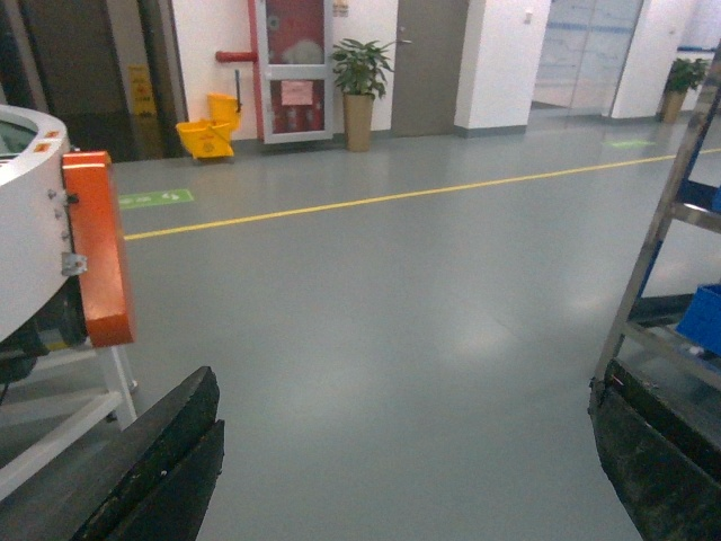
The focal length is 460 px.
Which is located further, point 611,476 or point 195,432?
point 611,476

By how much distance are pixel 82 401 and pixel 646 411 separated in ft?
4.817

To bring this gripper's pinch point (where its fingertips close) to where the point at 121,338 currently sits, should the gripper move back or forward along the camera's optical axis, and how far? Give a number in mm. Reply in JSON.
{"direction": "forward", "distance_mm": 912}

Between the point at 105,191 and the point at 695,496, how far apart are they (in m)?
1.138

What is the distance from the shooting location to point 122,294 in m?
0.996

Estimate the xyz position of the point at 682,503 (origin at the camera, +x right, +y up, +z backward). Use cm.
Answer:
(5.1, -3.6, -7.4)

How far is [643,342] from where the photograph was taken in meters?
1.452

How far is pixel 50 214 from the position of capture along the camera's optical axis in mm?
889

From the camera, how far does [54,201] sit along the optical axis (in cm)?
90.8

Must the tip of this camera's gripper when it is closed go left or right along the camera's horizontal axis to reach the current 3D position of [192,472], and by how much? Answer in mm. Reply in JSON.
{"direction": "left", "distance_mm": 43}

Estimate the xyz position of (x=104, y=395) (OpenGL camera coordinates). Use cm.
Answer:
(-73.8, -31.6, -125.6)

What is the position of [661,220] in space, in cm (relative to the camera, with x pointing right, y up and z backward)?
(85.1, 18.0, -131.9)

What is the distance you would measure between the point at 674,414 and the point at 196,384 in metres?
0.090

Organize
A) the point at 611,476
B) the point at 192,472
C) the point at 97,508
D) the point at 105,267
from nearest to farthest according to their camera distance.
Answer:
the point at 97,508, the point at 192,472, the point at 611,476, the point at 105,267

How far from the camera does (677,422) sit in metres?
0.081

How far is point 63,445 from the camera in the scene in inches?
44.43

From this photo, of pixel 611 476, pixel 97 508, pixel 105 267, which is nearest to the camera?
pixel 97 508

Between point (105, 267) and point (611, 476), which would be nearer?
point (611, 476)

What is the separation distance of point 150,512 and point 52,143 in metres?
1.194

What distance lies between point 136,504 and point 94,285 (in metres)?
1.064

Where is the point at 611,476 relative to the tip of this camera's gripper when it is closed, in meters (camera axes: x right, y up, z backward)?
(0.049, -0.024, -0.008)

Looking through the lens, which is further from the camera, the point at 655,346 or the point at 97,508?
the point at 655,346

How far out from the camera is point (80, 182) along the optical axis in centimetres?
96.7

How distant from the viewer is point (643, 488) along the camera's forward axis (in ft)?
0.276

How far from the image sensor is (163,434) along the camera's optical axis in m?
0.078

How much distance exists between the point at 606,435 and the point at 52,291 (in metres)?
1.036

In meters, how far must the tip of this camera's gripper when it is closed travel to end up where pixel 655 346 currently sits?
1.608
